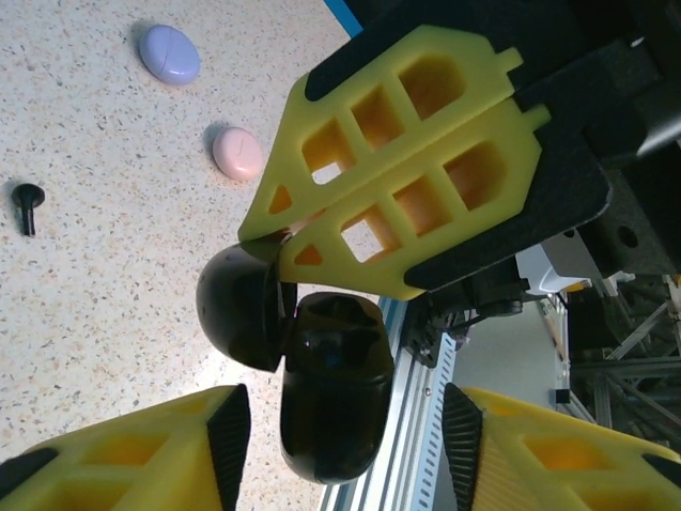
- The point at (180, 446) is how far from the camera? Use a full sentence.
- Along the camera's viewing axis, the point at (180, 446) is 69 millimetres out.
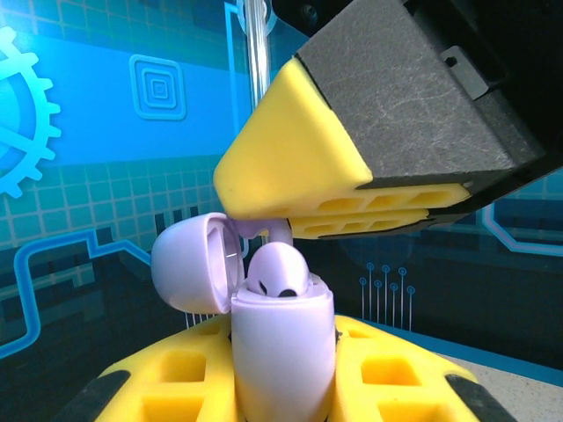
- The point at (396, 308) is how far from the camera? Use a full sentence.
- Along the camera's viewing axis, the point at (396, 308) is 762 millimetres out.
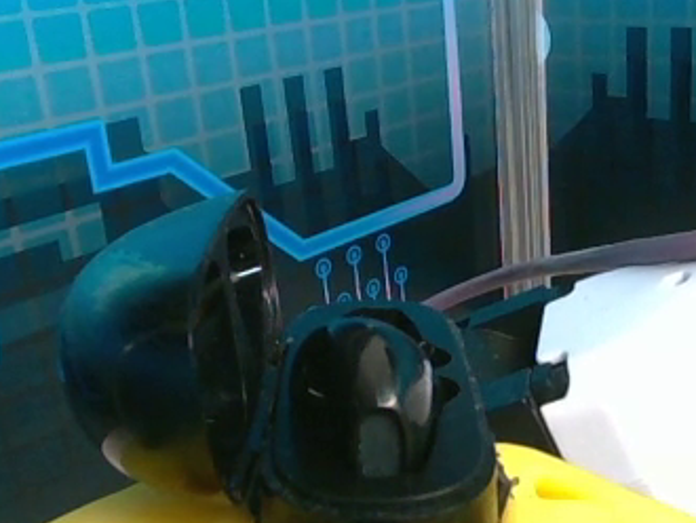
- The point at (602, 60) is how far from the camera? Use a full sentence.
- Along the camera's viewing axis, the point at (602, 60) is 767 millimetres out.
